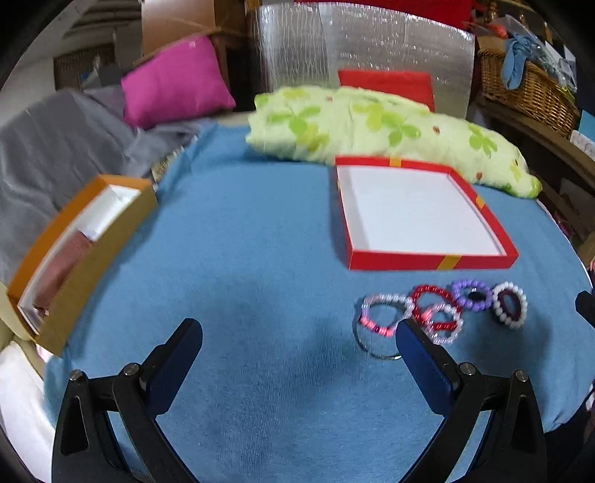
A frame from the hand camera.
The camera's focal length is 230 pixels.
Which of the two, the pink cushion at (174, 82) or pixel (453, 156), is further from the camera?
pink cushion at (174, 82)
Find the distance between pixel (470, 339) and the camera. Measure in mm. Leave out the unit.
178
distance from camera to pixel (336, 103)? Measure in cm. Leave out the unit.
42.0
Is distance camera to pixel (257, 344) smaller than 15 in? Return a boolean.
True
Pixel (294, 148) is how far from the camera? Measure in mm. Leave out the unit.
428
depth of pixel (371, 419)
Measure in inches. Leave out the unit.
5.8
